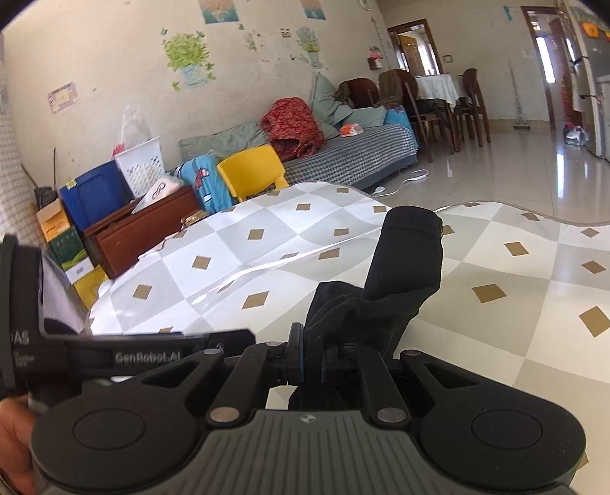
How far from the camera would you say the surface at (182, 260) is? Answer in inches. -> Roughly 29.9 in
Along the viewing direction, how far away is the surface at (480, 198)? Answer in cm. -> Roughly 135.6 cm
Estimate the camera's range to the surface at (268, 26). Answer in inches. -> Roughly 68.0 in
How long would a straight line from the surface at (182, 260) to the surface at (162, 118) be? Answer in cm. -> Roughly 118.1 cm
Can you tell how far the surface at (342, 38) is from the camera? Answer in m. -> Roughly 2.331 m
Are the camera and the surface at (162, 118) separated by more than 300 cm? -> No
